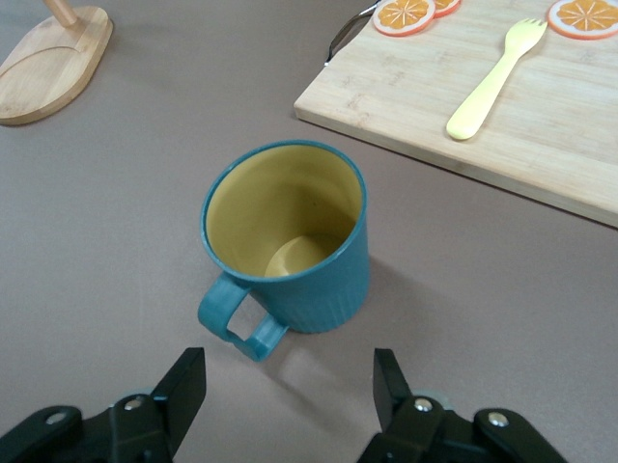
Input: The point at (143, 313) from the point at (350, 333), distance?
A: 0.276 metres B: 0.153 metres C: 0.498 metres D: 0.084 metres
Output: B
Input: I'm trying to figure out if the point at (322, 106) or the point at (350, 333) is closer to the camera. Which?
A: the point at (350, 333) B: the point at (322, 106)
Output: A
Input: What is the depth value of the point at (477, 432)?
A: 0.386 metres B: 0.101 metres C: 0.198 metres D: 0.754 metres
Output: B
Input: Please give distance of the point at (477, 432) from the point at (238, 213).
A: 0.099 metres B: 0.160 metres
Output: B
